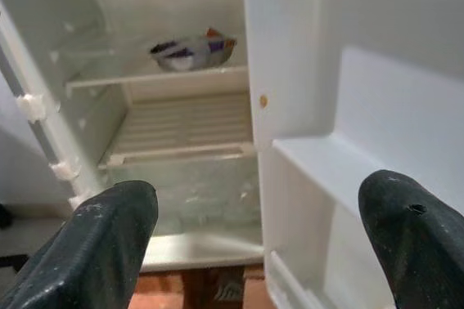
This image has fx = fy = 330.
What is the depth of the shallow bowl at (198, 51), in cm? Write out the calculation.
True span ≈ 15.7 cm
Opposite edges: (158, 64), (236, 40)
Span in pixels = √((236 − 158)² + (64 − 40)²) = 82 px
Distance from the camera = focal length × true span / span in pixels = 330 × 15.7 / 82 = 63.2 cm
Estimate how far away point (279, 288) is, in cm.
56.4
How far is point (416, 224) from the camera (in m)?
0.072
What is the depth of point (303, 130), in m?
0.434
